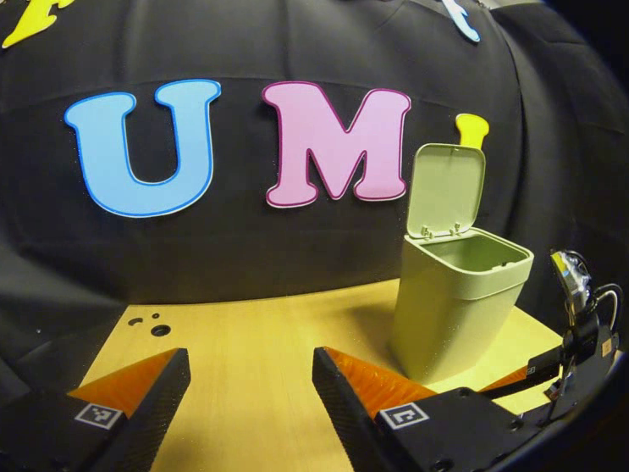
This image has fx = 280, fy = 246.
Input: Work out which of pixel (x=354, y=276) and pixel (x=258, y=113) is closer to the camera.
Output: Pixel (x=258, y=113).
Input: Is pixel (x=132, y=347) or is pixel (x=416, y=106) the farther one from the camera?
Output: Pixel (x=416, y=106).
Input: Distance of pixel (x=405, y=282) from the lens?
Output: 49.3 cm.
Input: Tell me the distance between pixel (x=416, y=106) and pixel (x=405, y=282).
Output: 48.2 cm.
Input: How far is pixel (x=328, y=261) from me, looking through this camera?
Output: 70.1 cm.
